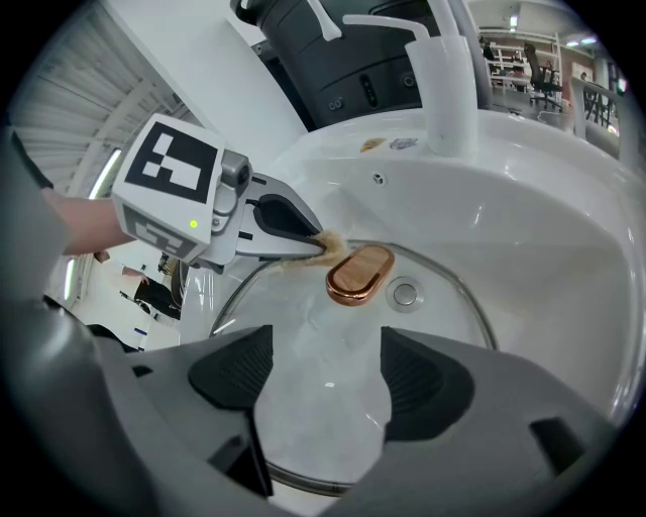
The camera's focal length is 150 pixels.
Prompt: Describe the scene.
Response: A wide-angle view looks down into a white sink, with gray gripper jaws open in the foreground. A copper-colored object with rounded ends sits near the drain, and another gripper with black-and-white markers holds something tan and bristly beside it. A white pump bottle stands on the sink's rim, and a room with chairs is visible in the background.

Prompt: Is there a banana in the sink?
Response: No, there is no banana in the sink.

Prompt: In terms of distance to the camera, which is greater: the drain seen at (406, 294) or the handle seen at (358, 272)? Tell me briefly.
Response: My answer is the drain.

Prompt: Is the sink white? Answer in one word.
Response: Yes

